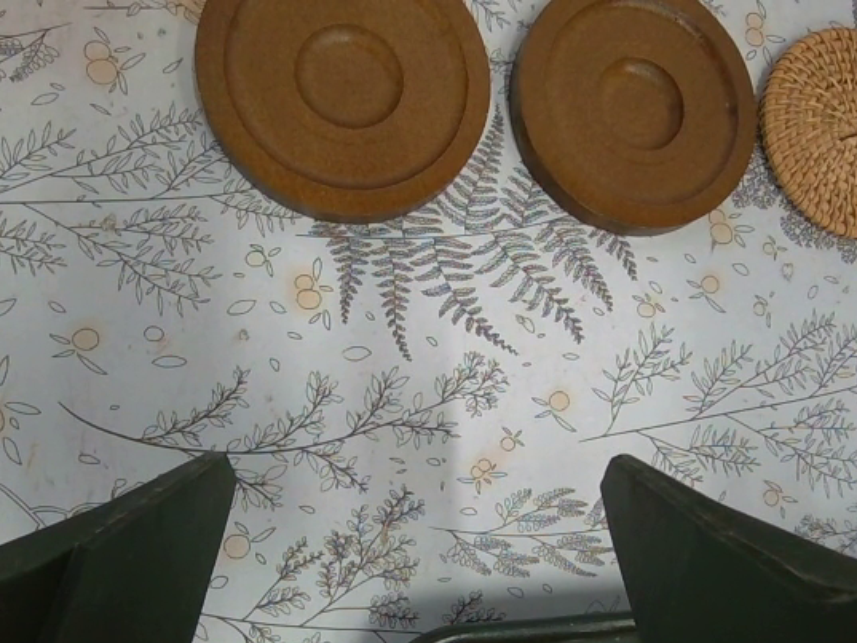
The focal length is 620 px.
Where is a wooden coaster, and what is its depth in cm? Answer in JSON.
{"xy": [348, 107], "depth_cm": 23.2}
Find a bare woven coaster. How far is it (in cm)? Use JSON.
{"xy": [848, 112], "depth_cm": 28.3}
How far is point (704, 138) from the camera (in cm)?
26.2
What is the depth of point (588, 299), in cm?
25.5
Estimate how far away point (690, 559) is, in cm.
10.4
